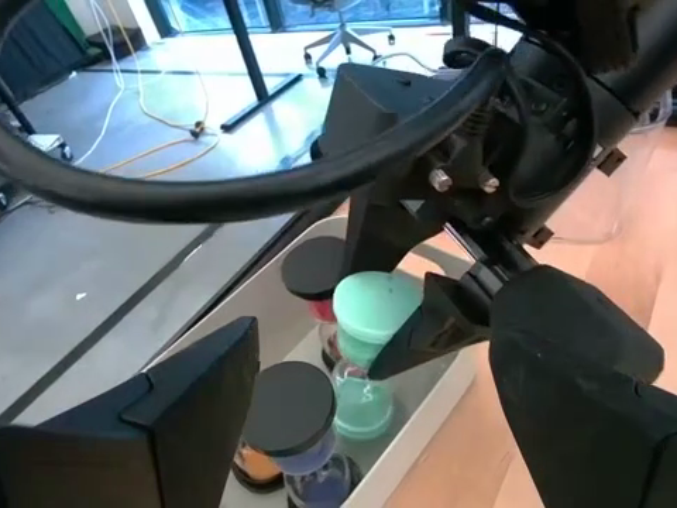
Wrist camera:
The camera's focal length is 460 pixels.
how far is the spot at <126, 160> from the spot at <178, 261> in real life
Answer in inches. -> I get 48.9 inches.
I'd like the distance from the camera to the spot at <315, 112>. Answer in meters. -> About 2.795 meters.
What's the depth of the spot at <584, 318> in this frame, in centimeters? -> Looks like 14.6 centimeters.
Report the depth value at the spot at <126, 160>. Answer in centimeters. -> Roughly 279.4 centimeters from the viewpoint.
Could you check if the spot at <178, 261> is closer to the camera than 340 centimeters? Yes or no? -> yes
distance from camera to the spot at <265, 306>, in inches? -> Estimated at 12.6 inches.
